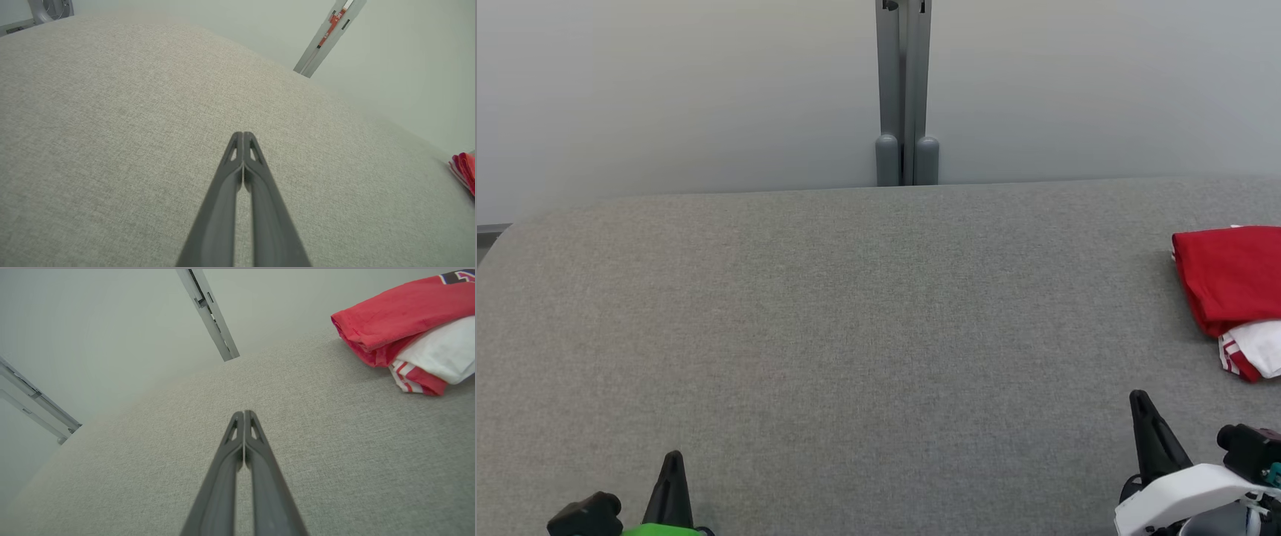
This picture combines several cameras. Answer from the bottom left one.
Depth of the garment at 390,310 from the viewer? Roughly 21.3 cm.
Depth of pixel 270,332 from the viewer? Roughly 69.8 cm.
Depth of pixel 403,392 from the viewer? Roughly 18.5 cm.
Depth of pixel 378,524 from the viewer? Roughly 12.3 cm.
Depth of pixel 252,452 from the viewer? Roughly 7.5 cm.
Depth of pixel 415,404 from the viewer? Roughly 17.1 cm.
